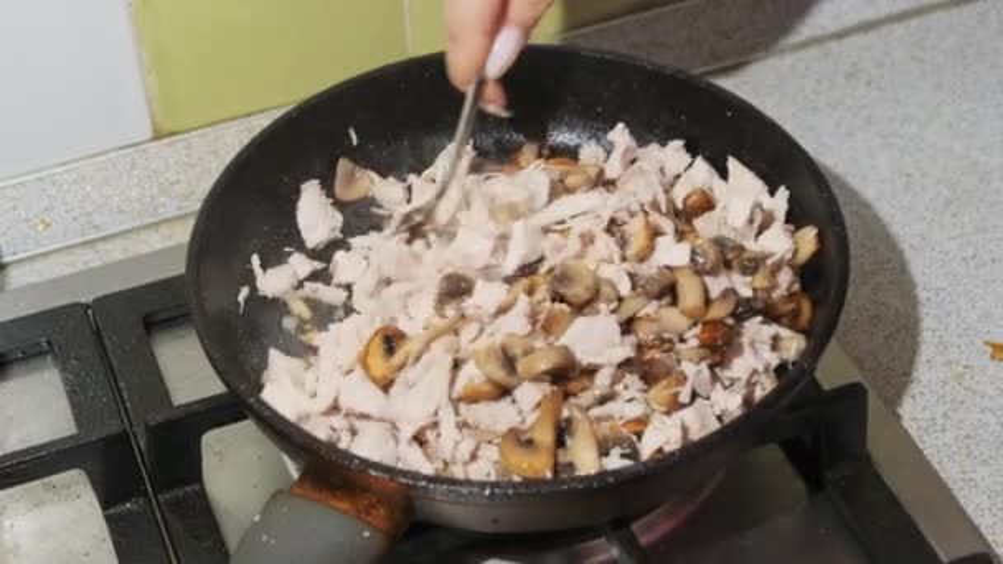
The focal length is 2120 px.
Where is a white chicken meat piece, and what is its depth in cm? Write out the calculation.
Position in the image: (421, 388)
Edge pixels: (398, 421), (446, 352)
Size in pixels = sqrt((446 - 398)^2 + (421 - 352)^2) = 84 px
Real size: about 3.4 cm
Distance = focal length * real size / size in pixels = 2120 * 3.4 / 84 = 85.8 cm
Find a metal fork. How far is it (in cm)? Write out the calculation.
Position in the image: (451, 165)
Edge pixels: (409, 230), (484, 81)
Size in pixels = sqrt((484 - 409)^2 + (230 - 81)^2) = 167 px
Real size: about 7.6 cm
Distance = focal length * real size / size in pixels = 2120 * 7.6 / 167 = 96.5 cm
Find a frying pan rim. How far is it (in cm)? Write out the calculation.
Position in the image: (533, 485)
Edge pixels: (202, 342), (845, 292)
Size in pixels = sqrt((845 - 202)^2 + (342 - 292)^2) = 645 px
Real size: about 24.5 cm
Distance = focal length * real size / size in pixels = 2120 * 24.5 / 645 = 80.5 cm
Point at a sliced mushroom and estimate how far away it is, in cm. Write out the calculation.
Position in the image: (533, 442)
Edge pixels: (515, 474), (560, 391)
Size in pixels = sqrt((560 - 515)^2 + (474 - 391)^2) = 94 px
Real size: about 3.7 cm
Distance = focal length * real size / size in pixels = 2120 * 3.7 / 94 = 83.4 cm
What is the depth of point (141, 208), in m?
1.065
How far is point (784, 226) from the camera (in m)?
0.929
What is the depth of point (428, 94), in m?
1.001
